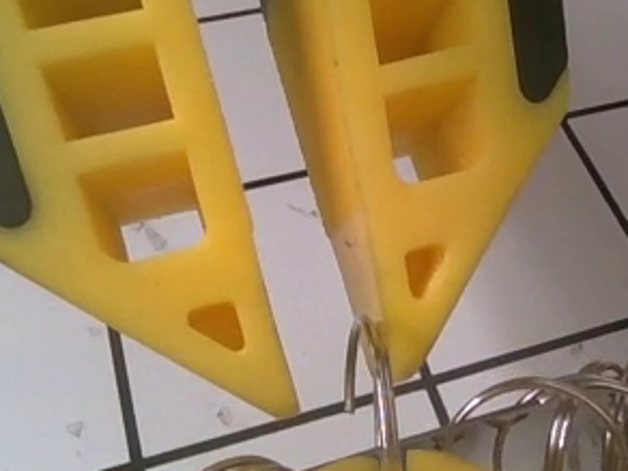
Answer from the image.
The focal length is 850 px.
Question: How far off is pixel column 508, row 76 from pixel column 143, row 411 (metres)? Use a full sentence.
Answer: The distance separating pixel column 143, row 411 and pixel column 508, row 76 is roughly 0.225m.

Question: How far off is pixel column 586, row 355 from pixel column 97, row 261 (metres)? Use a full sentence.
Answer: The distance separating pixel column 97, row 261 and pixel column 586, row 355 is roughly 0.249m.

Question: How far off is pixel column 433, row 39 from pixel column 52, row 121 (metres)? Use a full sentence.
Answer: The distance separating pixel column 52, row 121 and pixel column 433, row 39 is roughly 0.044m.

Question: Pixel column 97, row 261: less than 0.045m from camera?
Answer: nope

